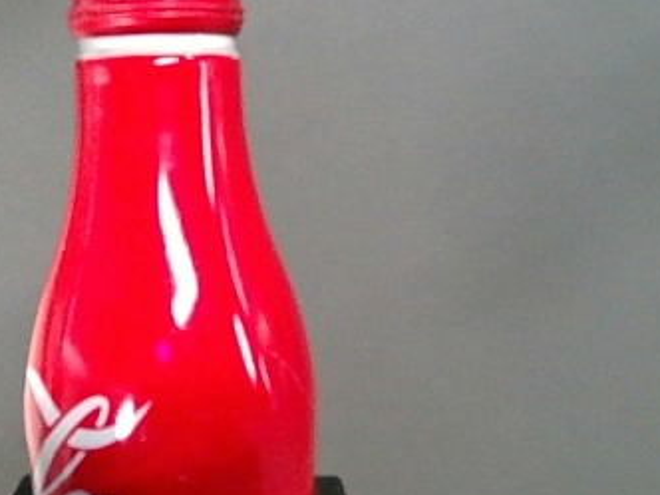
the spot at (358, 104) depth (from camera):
17 inches
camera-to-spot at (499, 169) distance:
18 inches
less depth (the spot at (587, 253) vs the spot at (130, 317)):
The spot at (130, 317)
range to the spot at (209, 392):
4 inches
